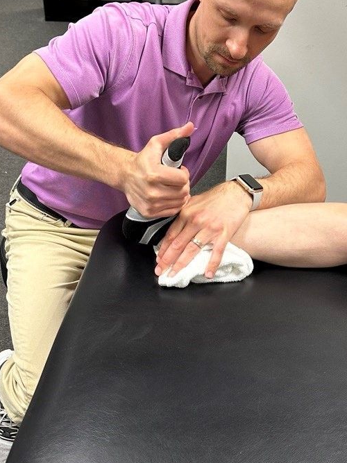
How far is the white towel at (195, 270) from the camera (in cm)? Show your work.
Opposite edges: (158, 277), (253, 266)
Actual span ≈ 13.9 cm
Span in pixels = √((253 − 158)² + (277 − 266)²) = 96 px
Focal length ≈ 600 px
Distance = focal length × actual span / span in pixels = 600 × 13.9 / 96 = 86.9 cm
